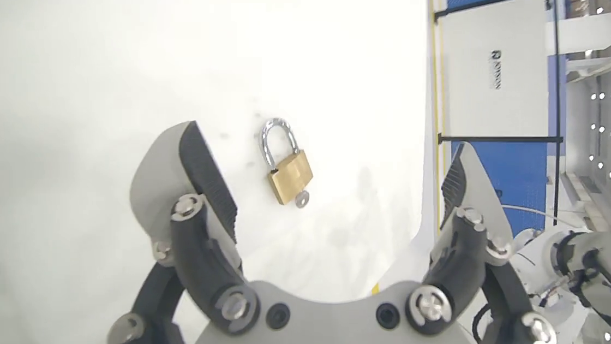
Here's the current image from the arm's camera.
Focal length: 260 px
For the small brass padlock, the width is 0.040 m.
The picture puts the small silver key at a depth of 0.279 m.
